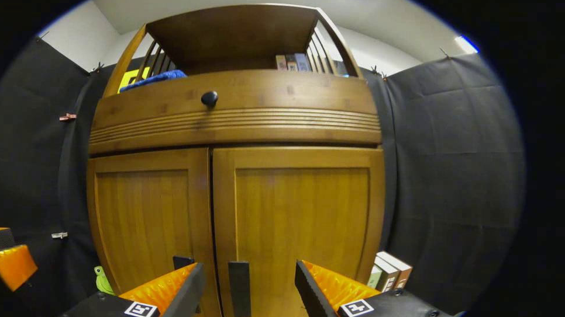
distance from camera to pixel (214, 305)? I need it in meters. No need to be exact. 0.21 m
What's the camera depth reading for pixel (179, 272)? I need it in meters. No need to be exact. 0.10 m
Is pixel (272, 145) in excess of 0.4 m from the lens? Answer yes or no. No
